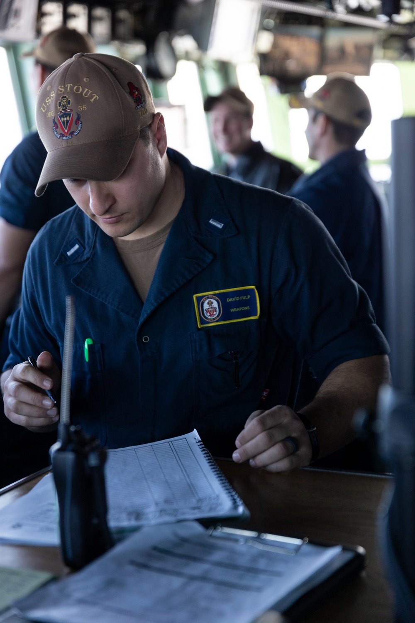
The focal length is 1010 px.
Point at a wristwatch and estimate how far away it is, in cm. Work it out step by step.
Location: (311, 436)
Edges: (301, 413), (317, 457)
Size in pixels = √((317 − 301)² + (457 − 413)²) = 47 px
Real size ≈ 6.0 cm
Depth = focal length × real size / size in pixels = 1010 × 6.0 / 47 = 128.9 cm
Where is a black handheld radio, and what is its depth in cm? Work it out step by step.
Location: (78, 474)
Edges: (67, 296), (85, 564)
Size in pixels = √((85 − 67)² + (564 − 296)²) = 269 px
Real size ≈ 26.7 cm
Depth = focal length × real size / size in pixels = 1010 × 26.7 / 269 = 100.2 cm
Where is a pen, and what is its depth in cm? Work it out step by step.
Location: (35, 366)
Edges: (28, 356), (55, 403)
Size in pixels = √((55 − 28)² + (403 − 356)²) = 54 px
Real size ≈ 7.7 cm
Depth = focal length × real size / size in pixels = 1010 × 7.7 / 54 = 144.0 cm
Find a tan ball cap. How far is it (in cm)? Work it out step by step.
Location: (91, 118)
Edges: (38, 196), (120, 59)
Size in pixels = √((120 − 38)² + (196 − 59)²) = 160 px
Real size ≈ 22.3 cm
Depth = focal length × real size / size in pixels = 1010 × 22.3 / 160 = 140.8 cm
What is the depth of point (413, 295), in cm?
87.8
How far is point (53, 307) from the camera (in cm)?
155.5
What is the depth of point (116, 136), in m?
1.42
